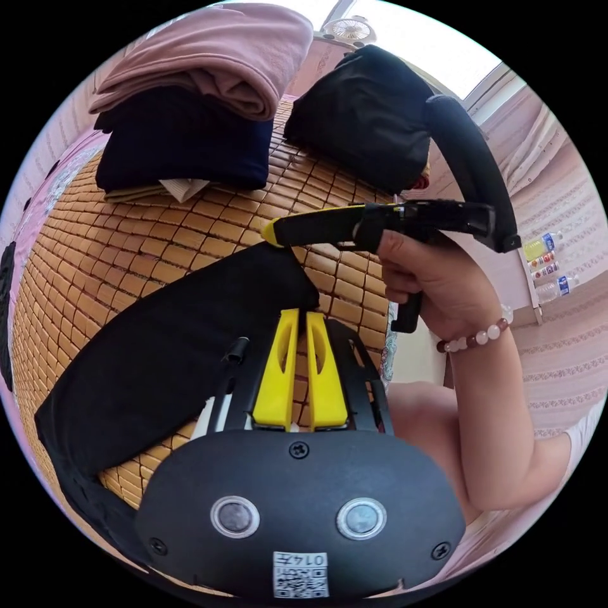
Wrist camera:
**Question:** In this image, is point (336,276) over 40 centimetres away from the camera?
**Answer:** No

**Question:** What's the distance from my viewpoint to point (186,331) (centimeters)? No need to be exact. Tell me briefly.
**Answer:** Looks like 18 centimetres.

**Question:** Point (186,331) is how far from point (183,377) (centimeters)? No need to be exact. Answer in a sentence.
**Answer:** It comes to 5 centimetres.

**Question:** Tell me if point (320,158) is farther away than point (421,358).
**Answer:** No

